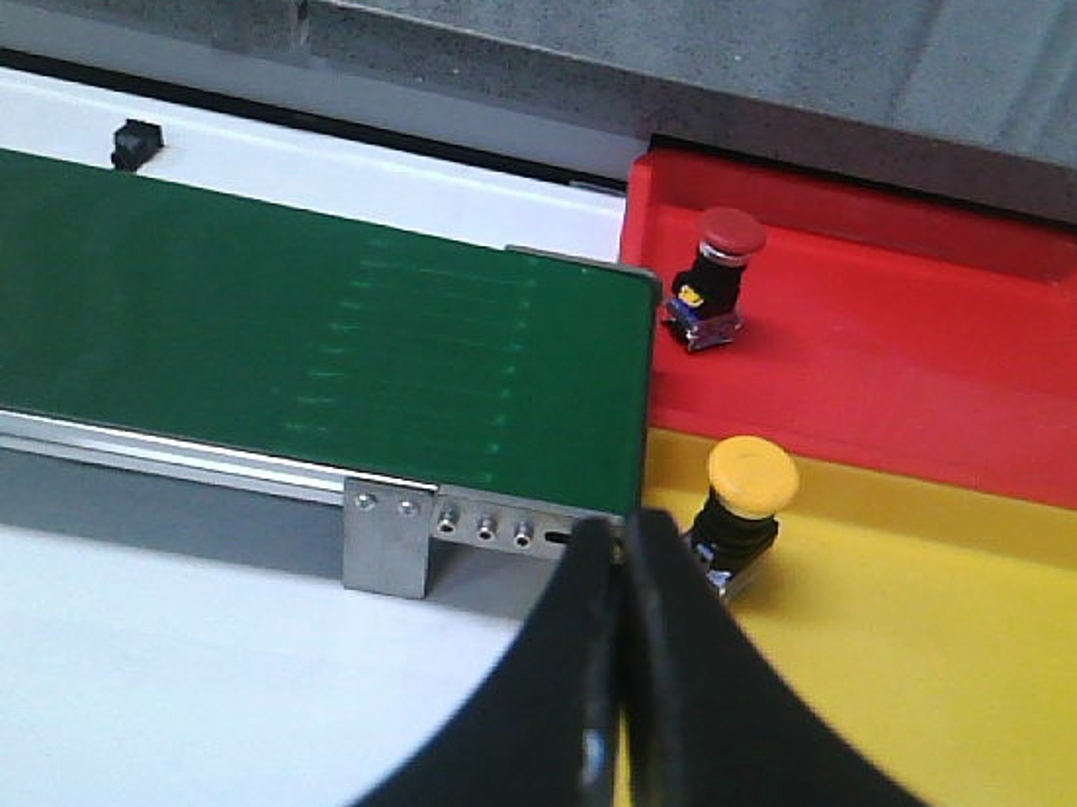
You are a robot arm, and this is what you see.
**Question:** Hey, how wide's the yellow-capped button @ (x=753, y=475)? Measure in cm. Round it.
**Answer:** The yellow-capped button @ (x=753, y=475): about 4 centimeters.

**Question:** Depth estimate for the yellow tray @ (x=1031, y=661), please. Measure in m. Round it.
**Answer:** Roughly 0.43 meters.

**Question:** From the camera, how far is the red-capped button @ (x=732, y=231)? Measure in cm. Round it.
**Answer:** 50 centimeters, roughly.

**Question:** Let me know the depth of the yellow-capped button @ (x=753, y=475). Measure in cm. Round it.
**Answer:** It's about 38 centimeters away.

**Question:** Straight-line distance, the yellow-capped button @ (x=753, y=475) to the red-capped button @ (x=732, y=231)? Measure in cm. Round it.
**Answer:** Best guess: 16 centimeters.

